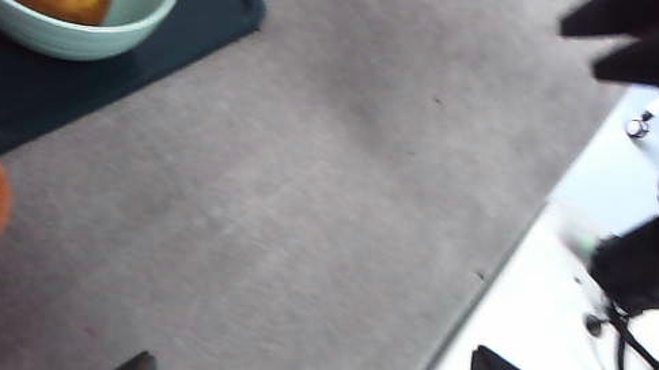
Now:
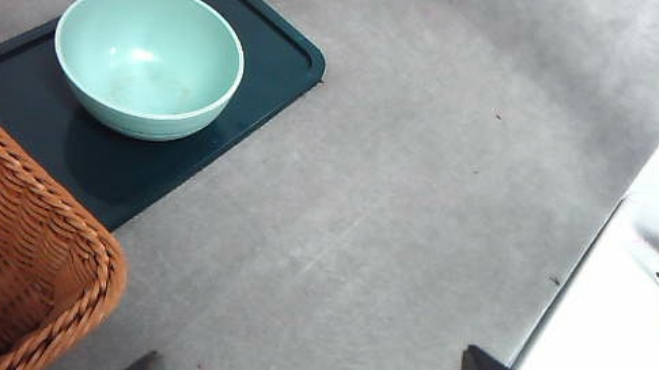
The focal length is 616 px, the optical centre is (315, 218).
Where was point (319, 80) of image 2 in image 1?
[257, 29]
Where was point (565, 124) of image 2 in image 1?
[499, 119]
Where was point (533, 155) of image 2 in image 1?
[467, 145]
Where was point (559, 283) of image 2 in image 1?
[484, 279]
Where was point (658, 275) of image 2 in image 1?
[577, 281]
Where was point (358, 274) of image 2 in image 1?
[283, 244]
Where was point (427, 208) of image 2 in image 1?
[361, 184]
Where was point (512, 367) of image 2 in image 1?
[434, 360]
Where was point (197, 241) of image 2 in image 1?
[100, 185]
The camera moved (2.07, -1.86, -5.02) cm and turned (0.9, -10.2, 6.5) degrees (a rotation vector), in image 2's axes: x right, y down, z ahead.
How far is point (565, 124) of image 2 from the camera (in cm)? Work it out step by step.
Match in image 1: (499, 119)
Lens distortion: small
Corrected for the turn = (499, 119) rotated by (-0.9, 10.2, -6.5) degrees = (612, 94)
Shift in x = 612 − 565 = 47 px
Pixels from centre = 612 − 315 = 297 px
Depth = (focal length × move right − pixels from centre × move ahead) ÷ shift = (616 × 2.07 − 297 × (-5.02)) ÷ 47 = (1275.12 − (-1490.94)) ÷ 47 = 2766.06 ÷ 47 = 58.9 cm
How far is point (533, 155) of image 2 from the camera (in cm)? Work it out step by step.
Match in image 1: (467, 145)
Lens distortion: small
Corrected for the turn = (467, 145) rotated by (-0.9, 10.2, -6.5) degrees = (580, 126)
Shift in x = 580 − 533 = 47 px
Pixels from centre = 580 − 315 = 265 px
Depth = (focal length × move right − pixels from centre × move ahead) ÷ shift = (616 × 2.07 − 265 × (-5.02)) ÷ 47 = (1275.12 − (-1330.3)) ÷ 47 = 2605.42 ÷ 47 = 55.4 cm
